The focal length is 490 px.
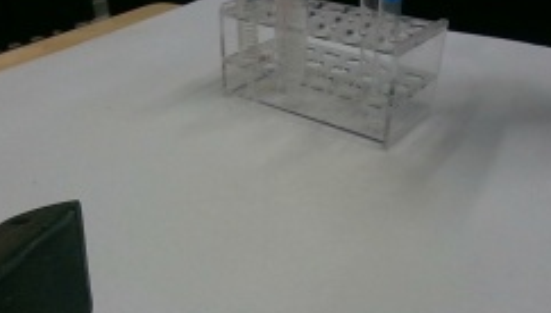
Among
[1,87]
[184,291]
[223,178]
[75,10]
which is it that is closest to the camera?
[184,291]

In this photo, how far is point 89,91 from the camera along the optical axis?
0.432 m

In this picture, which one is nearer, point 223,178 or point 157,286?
point 157,286

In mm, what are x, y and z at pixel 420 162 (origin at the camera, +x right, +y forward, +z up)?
(99, 334, -4)

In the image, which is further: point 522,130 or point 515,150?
point 522,130

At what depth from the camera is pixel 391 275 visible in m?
0.239

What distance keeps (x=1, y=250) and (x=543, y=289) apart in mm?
239

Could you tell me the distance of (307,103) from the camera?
15.57 inches

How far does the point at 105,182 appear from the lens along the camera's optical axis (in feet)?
1.016

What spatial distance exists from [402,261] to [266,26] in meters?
0.219

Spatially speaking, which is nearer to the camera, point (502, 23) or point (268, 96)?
point (268, 96)

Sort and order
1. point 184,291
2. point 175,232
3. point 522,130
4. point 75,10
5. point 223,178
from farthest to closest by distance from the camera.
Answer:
point 75,10, point 522,130, point 223,178, point 175,232, point 184,291

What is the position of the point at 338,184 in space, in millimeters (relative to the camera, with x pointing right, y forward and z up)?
(40, 310, -18)

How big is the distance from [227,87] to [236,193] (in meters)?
0.147

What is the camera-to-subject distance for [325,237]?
0.266m

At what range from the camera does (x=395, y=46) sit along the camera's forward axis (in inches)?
12.72

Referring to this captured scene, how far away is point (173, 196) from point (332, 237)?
0.327ft

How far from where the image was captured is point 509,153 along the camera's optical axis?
345 mm

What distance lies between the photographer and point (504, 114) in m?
0.400

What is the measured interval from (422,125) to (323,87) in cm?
8.3

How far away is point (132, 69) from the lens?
0.478m

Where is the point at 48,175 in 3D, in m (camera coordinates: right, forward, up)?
(-0.144, 0.316, -0.013)

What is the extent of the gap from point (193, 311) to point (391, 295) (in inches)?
3.64
